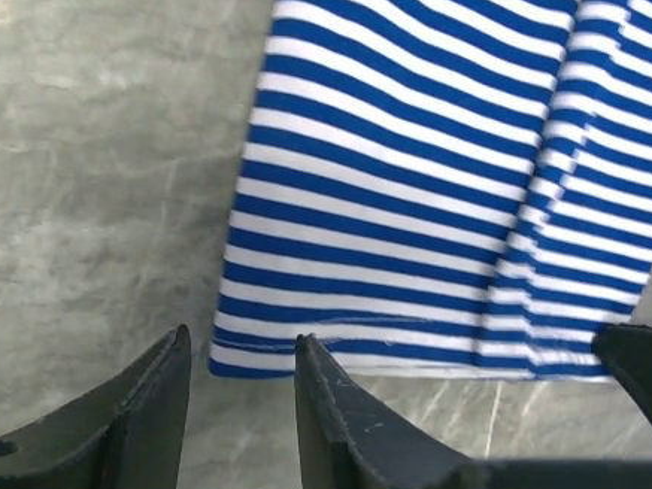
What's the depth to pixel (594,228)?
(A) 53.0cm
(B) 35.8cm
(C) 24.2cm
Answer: (C) 24.2cm
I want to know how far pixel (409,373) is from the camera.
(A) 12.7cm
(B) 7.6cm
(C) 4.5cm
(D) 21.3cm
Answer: (D) 21.3cm
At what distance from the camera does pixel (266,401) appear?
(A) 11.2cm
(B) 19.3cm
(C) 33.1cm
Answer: (B) 19.3cm
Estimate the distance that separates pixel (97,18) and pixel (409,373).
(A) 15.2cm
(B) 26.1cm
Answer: (A) 15.2cm
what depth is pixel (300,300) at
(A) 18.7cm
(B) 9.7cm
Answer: (A) 18.7cm
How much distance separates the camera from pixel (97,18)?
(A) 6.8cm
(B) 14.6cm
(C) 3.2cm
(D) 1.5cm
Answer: (B) 14.6cm
